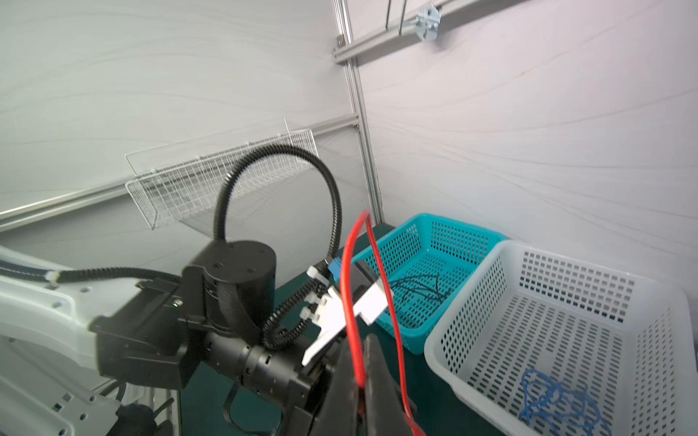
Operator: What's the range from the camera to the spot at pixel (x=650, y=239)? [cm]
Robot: about 40.8 cm
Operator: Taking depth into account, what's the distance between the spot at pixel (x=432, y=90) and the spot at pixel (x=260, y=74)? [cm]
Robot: about 45.0 cm
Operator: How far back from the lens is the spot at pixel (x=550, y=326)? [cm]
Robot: about 46.5 cm
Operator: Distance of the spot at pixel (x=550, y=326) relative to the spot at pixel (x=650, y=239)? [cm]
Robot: about 21.1 cm
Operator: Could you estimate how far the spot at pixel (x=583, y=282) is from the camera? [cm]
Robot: about 46.2 cm
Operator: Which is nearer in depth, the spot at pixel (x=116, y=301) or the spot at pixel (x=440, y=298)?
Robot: the spot at pixel (x=116, y=301)
